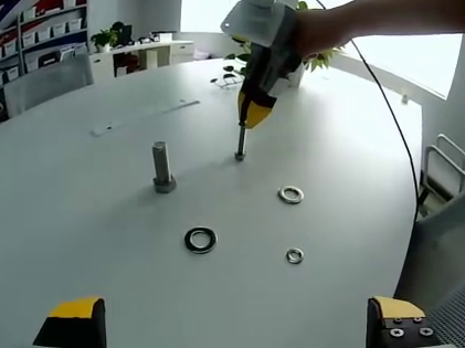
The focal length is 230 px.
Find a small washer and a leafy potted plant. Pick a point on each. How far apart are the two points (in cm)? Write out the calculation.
Small washer: at (196, 231), depth: about 25.5 cm
Leafy potted plant: at (107, 38), depth: about 204.0 cm
Offset across the image: about 248.4 cm
Depth offset = 204.0 - 25.5 = 178.5 cm
Distance = sqrt(offset across the image^2 + depth offset^2) = sqrt(248.4^2 + 178.5^2) = 305.9 cm
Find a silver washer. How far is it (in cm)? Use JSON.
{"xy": [294, 255], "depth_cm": 23.9}
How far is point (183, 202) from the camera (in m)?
0.290
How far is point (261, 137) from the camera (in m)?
0.440
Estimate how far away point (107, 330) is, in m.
0.162
